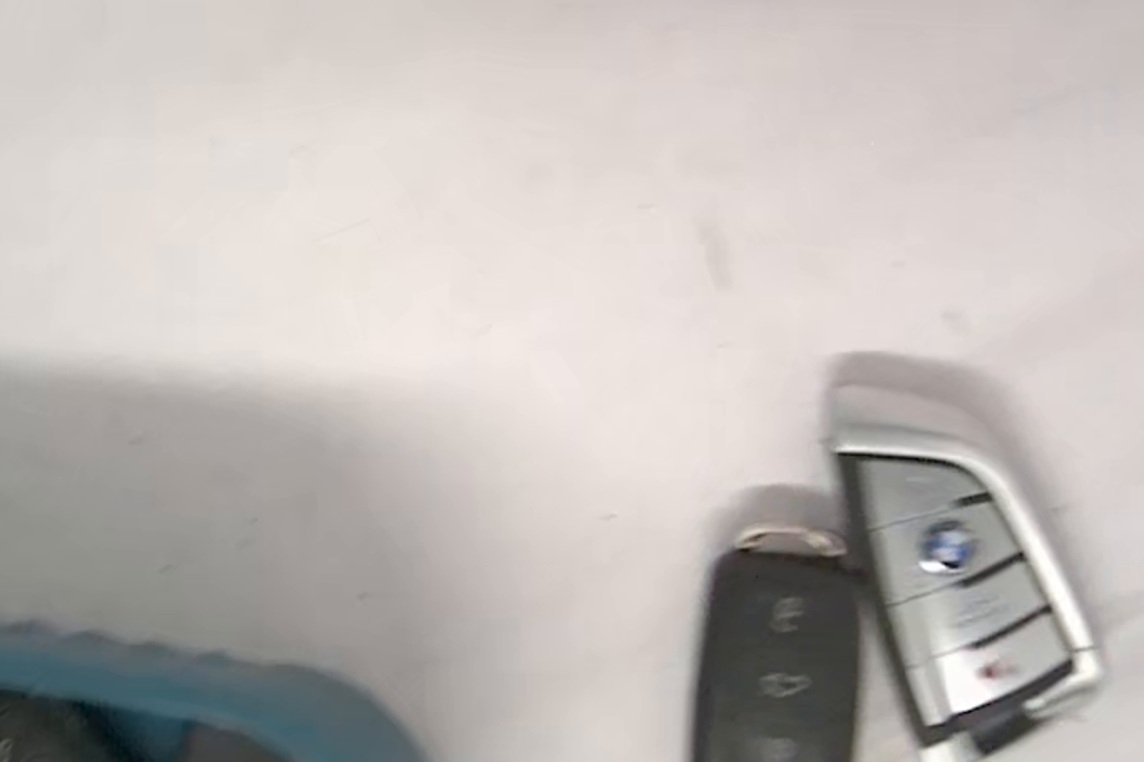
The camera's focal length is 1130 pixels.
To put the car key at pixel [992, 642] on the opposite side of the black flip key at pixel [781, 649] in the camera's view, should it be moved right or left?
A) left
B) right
A
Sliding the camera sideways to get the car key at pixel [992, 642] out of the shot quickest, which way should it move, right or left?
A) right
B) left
B
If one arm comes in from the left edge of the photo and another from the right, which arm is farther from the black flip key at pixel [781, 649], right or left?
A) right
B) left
B
